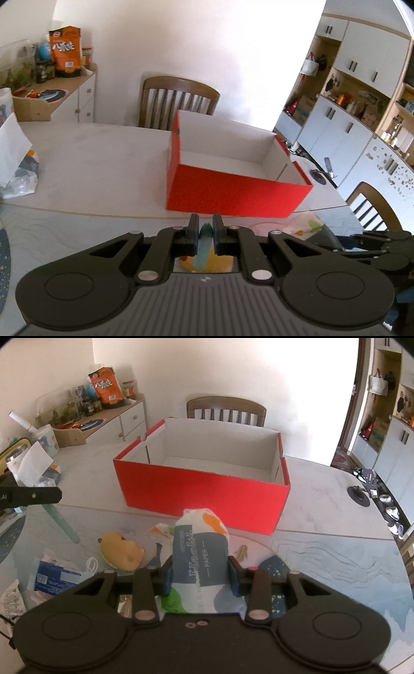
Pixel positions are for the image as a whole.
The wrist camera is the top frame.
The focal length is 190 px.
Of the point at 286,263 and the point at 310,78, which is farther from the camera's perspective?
the point at 310,78

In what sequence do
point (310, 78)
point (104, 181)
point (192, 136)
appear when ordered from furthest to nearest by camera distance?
point (310, 78) > point (192, 136) > point (104, 181)

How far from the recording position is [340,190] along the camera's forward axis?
1955mm

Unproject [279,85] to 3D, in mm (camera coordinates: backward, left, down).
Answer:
(-1171, -518, -598)

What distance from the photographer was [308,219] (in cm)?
21.7

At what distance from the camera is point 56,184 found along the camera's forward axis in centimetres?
30.7

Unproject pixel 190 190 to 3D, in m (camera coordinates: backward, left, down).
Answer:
(-0.328, 0.024, 0.032)

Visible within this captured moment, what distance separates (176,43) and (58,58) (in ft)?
2.132

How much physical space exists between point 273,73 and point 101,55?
1.081 meters

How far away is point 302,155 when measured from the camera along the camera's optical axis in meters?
2.731

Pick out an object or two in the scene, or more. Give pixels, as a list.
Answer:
- slim teal stick [203, 245]

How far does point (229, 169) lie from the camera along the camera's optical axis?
511mm

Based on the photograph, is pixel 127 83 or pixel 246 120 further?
pixel 246 120

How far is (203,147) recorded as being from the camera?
525 mm

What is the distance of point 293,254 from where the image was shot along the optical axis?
0.067 metres

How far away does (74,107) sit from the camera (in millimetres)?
661

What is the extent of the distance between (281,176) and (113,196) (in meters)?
0.398

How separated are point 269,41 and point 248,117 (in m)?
0.566
